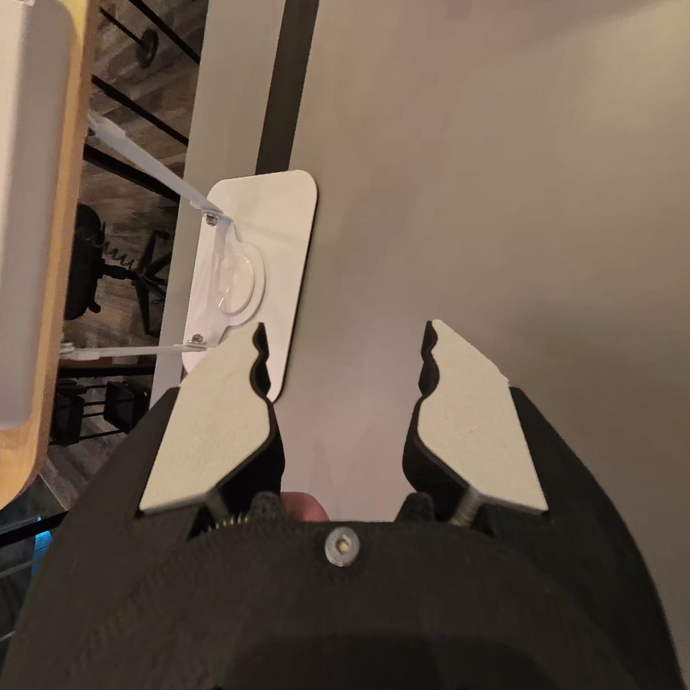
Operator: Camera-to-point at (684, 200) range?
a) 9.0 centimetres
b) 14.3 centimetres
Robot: b
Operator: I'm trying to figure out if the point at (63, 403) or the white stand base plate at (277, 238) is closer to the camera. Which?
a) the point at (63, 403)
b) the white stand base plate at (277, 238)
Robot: b
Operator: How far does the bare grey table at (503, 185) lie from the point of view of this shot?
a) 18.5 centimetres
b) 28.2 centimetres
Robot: a
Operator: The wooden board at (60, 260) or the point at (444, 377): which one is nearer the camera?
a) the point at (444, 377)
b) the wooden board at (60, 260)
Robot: a
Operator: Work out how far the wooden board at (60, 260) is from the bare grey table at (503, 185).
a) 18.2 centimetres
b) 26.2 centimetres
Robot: b
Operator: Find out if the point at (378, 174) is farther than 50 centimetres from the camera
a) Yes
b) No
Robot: b
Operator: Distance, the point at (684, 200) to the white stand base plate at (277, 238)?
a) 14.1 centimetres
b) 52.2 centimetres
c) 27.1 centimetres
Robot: c
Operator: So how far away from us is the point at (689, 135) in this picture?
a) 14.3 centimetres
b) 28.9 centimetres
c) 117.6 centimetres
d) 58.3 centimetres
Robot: a
